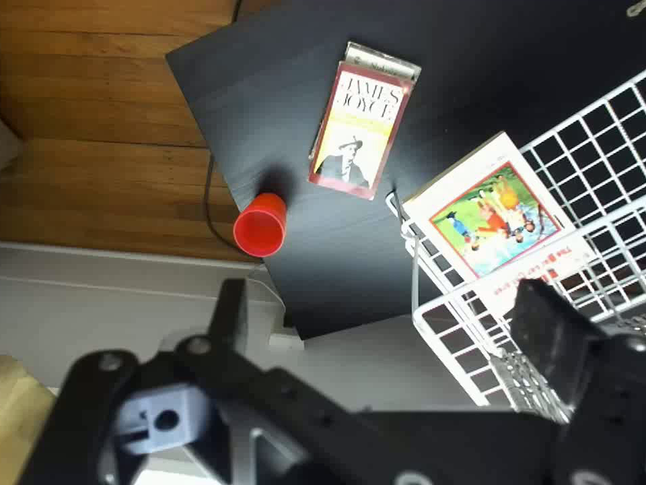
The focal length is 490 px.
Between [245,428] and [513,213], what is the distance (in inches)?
22.13

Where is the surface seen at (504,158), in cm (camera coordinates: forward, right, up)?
(57.3, 20.2, 9.4)

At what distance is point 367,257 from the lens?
0.85 m

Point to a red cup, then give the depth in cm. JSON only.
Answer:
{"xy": [261, 225], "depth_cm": 79.6}

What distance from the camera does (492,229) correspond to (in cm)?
60.8

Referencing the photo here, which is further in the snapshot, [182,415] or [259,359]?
[259,359]

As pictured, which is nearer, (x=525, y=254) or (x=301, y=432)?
(x=301, y=432)

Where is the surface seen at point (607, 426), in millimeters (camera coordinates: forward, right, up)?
(87, 47, -31)

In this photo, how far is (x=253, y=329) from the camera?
114.9 cm

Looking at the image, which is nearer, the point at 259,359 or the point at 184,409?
the point at 184,409

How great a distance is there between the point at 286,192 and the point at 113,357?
0.72m

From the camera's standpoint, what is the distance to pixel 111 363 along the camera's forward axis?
0.10 metres

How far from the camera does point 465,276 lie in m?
0.64

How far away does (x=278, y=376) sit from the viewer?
9.7 centimetres

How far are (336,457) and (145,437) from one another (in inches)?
2.25

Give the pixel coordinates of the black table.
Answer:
[227, 114]

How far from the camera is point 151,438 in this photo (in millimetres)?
111

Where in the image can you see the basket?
(529, 387)

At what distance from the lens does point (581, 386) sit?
0.427ft

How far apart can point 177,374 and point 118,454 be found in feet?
0.08
